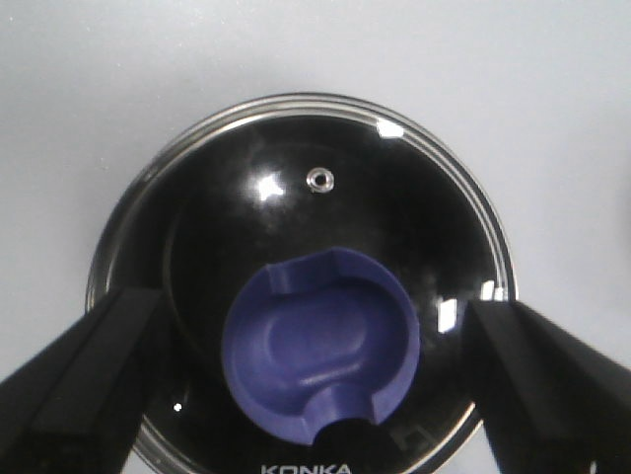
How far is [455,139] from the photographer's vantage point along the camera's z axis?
293 mm

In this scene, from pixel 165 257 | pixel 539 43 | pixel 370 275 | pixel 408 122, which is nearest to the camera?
pixel 370 275

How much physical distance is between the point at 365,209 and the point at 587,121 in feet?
0.494

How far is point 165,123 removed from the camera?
0.912 ft

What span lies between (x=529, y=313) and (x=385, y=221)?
182 mm

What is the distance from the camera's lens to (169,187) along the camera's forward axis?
20.3 centimetres

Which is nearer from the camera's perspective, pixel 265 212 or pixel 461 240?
pixel 461 240

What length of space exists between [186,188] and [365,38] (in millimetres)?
144

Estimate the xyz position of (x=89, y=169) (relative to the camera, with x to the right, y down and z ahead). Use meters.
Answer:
(-0.128, -0.026, 0.275)

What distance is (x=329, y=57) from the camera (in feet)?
0.930

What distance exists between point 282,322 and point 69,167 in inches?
7.42

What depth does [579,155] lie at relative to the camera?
0.302m

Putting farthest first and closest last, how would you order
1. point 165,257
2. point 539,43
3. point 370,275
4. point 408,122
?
point 539,43
point 165,257
point 408,122
point 370,275

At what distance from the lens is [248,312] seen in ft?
0.481

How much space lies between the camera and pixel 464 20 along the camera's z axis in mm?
291

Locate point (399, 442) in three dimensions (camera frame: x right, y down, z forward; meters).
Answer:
(0.035, 0.095, 0.202)

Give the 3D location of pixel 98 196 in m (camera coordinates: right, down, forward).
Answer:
(-0.124, -0.011, 0.276)

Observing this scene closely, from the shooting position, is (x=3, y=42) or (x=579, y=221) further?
(x=579, y=221)

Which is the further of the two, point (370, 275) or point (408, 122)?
point (408, 122)

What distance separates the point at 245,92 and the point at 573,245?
222mm

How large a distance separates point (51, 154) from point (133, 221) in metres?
0.117

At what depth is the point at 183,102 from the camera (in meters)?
0.279

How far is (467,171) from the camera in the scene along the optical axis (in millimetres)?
206
